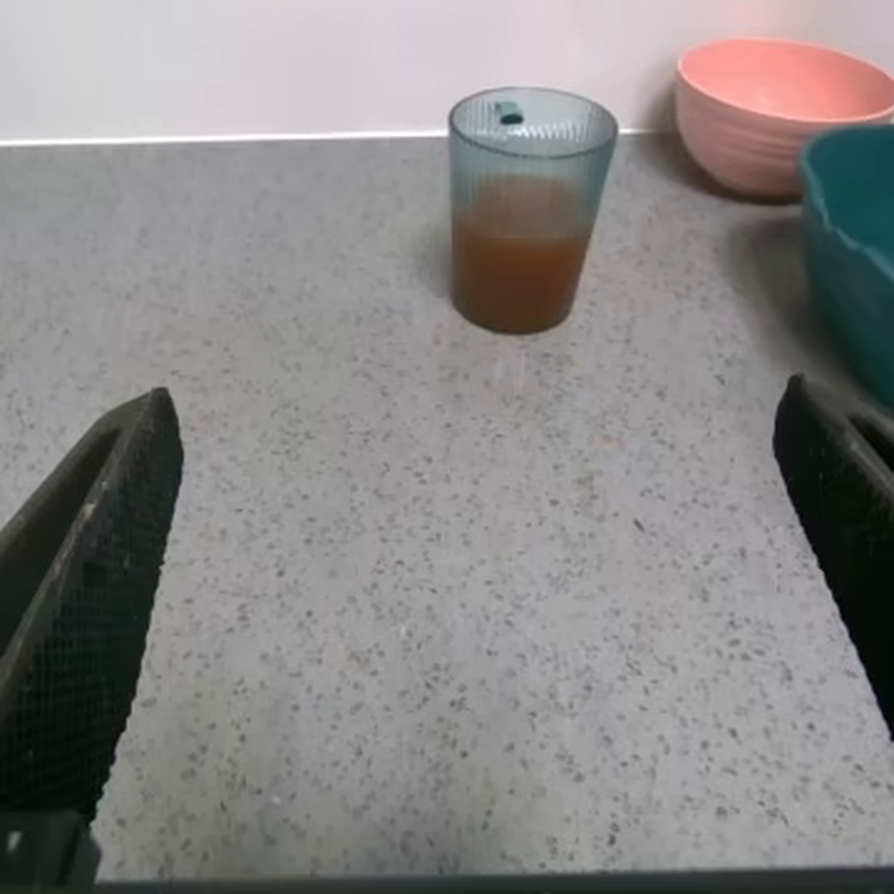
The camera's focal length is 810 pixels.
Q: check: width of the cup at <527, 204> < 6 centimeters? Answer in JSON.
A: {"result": false}
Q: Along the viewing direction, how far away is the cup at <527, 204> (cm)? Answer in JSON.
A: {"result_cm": 39.0}
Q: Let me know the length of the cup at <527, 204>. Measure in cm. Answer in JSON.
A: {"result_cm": 13.0}
